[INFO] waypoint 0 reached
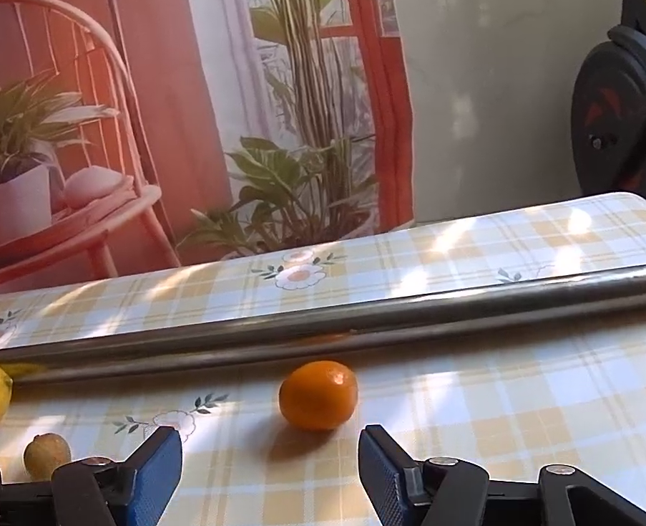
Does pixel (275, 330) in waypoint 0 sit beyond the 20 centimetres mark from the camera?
Yes.
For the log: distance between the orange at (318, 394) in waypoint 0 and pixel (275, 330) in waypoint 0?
~6 centimetres.
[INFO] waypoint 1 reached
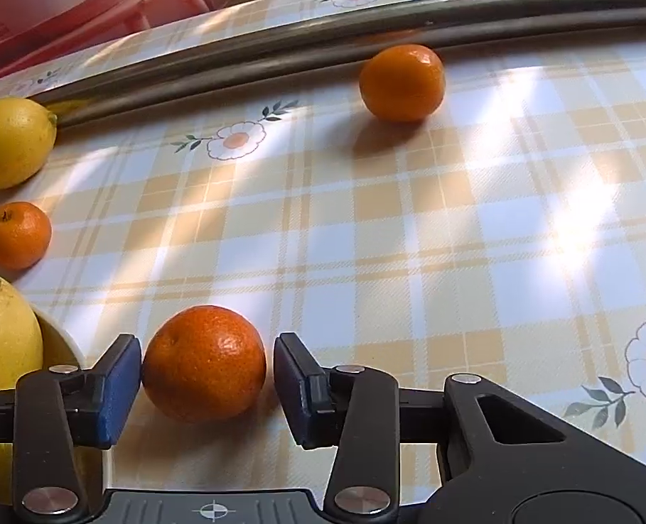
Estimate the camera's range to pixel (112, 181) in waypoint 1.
~26 centimetres.
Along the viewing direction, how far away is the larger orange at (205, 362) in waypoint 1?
~13 centimetres.
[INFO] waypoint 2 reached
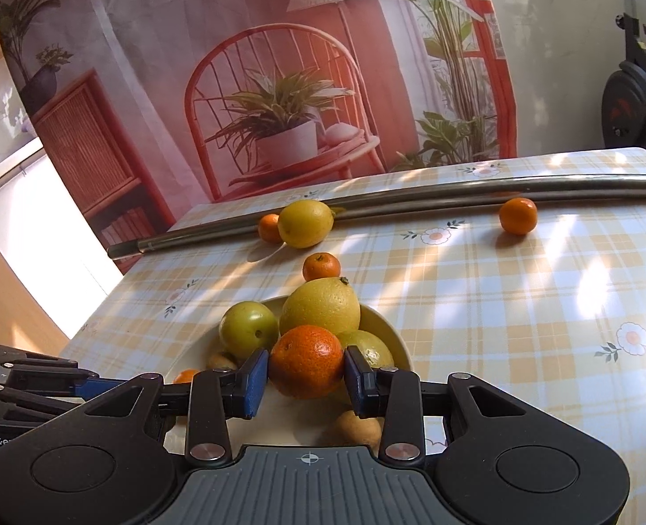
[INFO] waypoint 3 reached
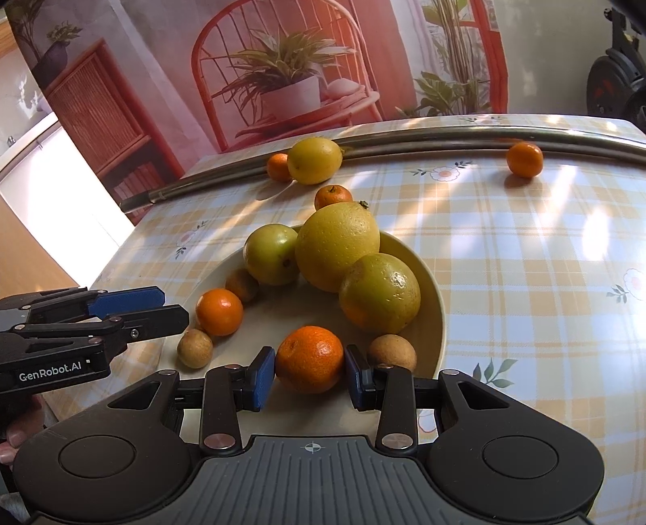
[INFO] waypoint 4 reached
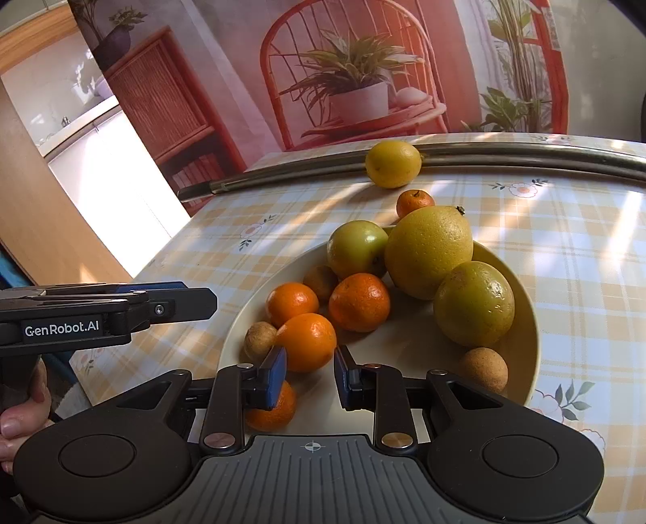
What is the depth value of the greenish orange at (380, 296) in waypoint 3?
~16 centimetres.
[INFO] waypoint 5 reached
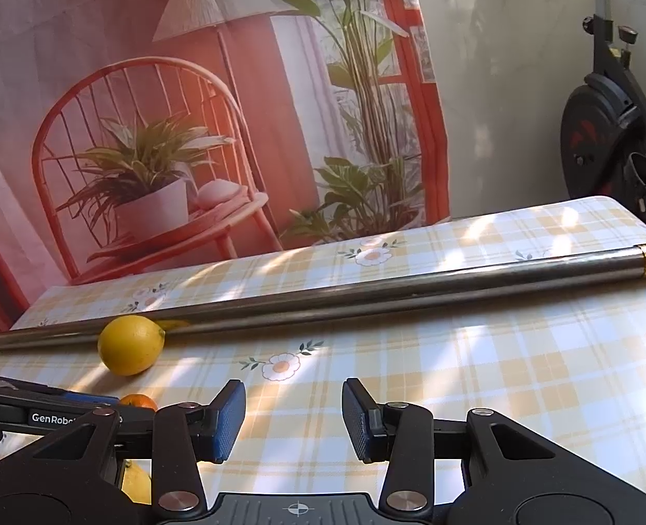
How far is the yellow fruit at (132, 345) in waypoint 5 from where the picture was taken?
~30 centimetres.
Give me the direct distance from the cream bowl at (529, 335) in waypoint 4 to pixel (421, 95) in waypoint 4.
~69 centimetres.
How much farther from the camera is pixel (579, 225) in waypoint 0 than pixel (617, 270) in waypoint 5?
15 centimetres.
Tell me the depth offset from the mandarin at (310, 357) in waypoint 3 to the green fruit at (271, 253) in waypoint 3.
~8 centimetres.
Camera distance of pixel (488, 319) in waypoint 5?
~28 centimetres.
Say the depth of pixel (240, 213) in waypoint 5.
~75 centimetres.
